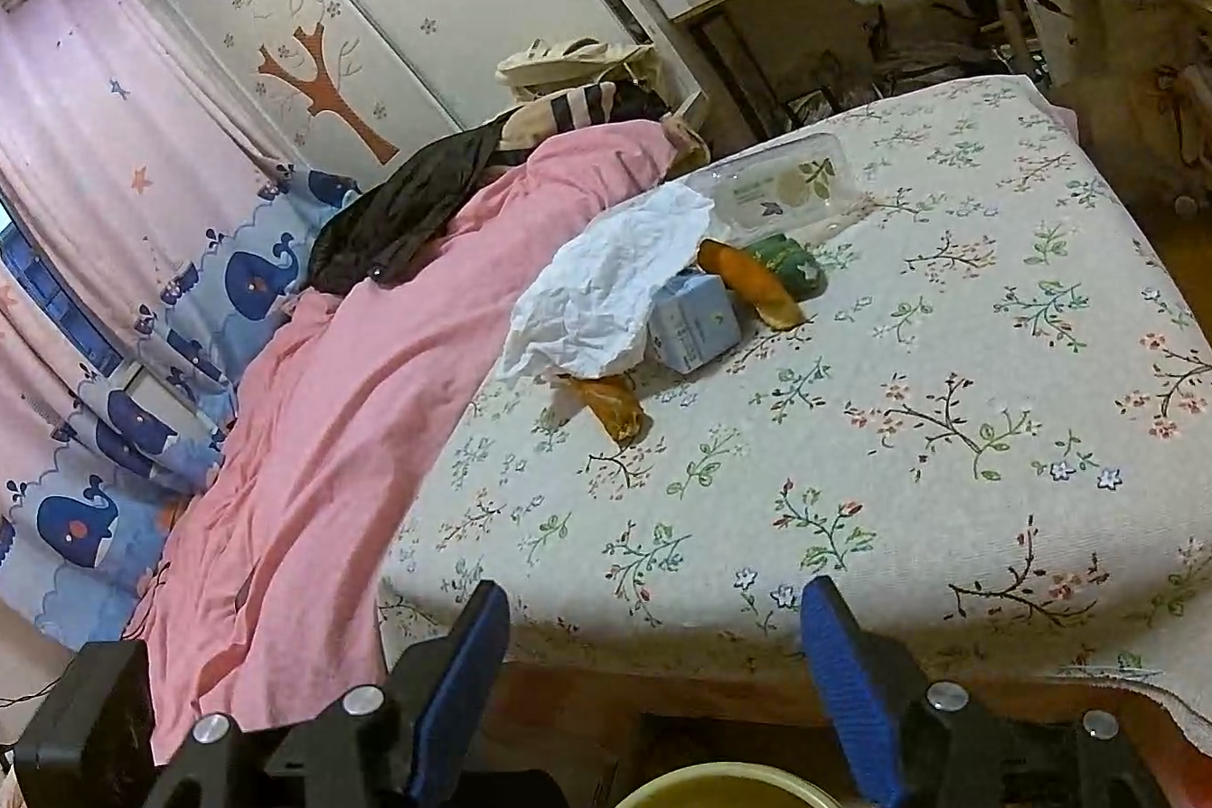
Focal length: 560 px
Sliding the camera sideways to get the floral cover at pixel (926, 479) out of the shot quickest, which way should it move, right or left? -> Left.
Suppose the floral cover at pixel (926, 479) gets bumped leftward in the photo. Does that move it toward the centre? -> Yes.
